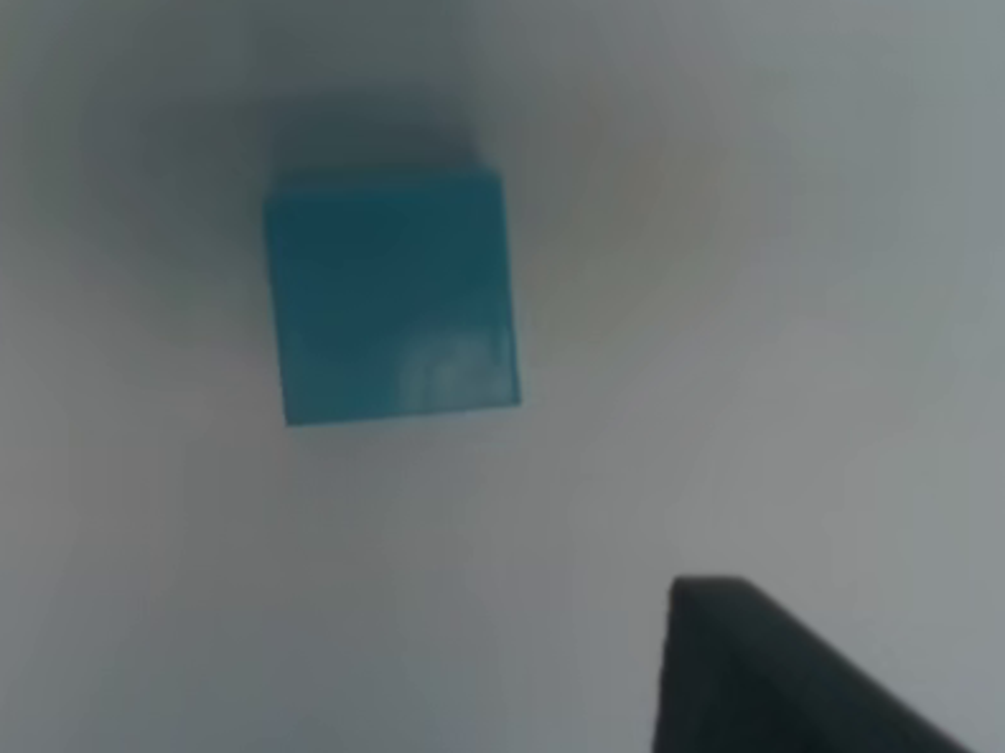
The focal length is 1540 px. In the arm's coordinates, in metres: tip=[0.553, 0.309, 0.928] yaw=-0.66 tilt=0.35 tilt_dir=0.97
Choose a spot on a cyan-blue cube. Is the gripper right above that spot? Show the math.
Cyan-blue cube: pixel (390, 263)
Where the gripper would land: (312, 405)
Offset right in the image ≈ 0.012 m
Offset up in the image ≈ 0.022 m
Image right, in the arm's axes = (cos(yaw), sin(yaw)) = (cos(-0.66), sin(-0.66)) = (0.790, -0.613)
Image up, in the arm's axes = (-sin(yaw), cos(yaw)) = (0.613, 0.790)
Move = offset right × image right + offset up × image up = 0.012 × (0.790, -0.613) + 0.022 × (0.613, 0.790) = (0.023, 0.010) m
Target = tip + move = (0.553, 0.309) + (0.023, 0.010) = (0.576, 0.319) m
Length of the move = √(0.023² + 0.010²) = 0.025 m
Lined up (within 0.02 m)? 0.025 ≥ 0.02, so no
